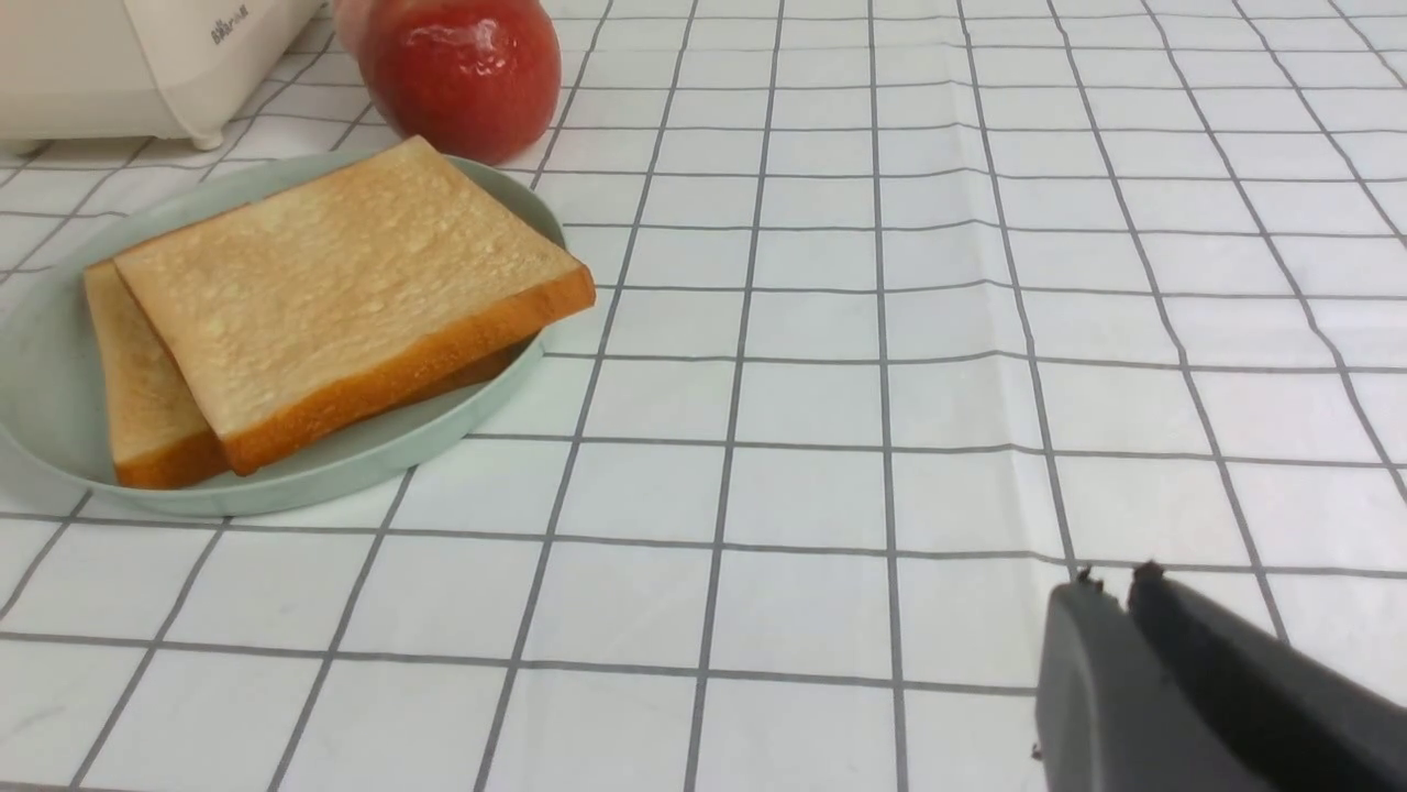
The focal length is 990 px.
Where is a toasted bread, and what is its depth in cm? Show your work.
Position in the image: (329, 285)
Edge pixels: (177, 366), (521, 220)
Apparent size = sqrt((521 - 177)^2 + (366 - 220)^2) = 374 px
True size: about 11.0 cm
Distance = focal length * true size / apparent size = 990 * 11.0 / 374 = 29.1 cm
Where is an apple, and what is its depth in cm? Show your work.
Position in the image: (462, 72)
Edge pixels: (365, 83), (561, 83)
Apparent size = 561 - 365 = 196 px
True size: about 7.8 cm
Distance = focal length * true size / apparent size = 990 * 7.8 / 196 = 39.4 cm
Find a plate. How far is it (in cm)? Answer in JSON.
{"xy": [45, 441], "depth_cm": 30.6}
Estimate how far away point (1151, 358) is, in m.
0.314
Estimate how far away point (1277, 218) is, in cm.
36.3
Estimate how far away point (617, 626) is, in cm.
25.8
